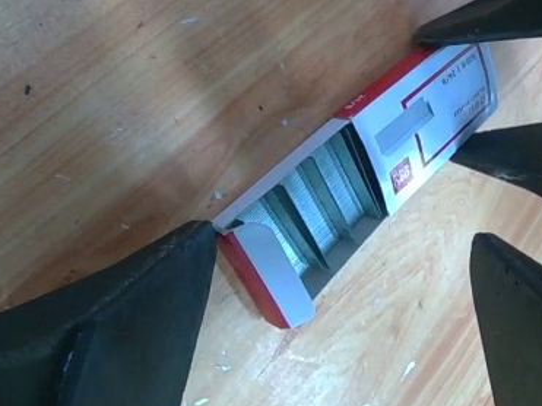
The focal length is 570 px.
the depth at pixel <533, 165>? Answer in a sentence. Answer: The camera is 17.1 centimeters from pixel <533, 165>.
the depth at pixel <272, 316>? Answer in a sentence. Answer: The camera is 16.5 centimeters from pixel <272, 316>.
the depth at pixel <129, 98>? Answer in a sentence. Answer: The camera is 13.6 centimeters from pixel <129, 98>.
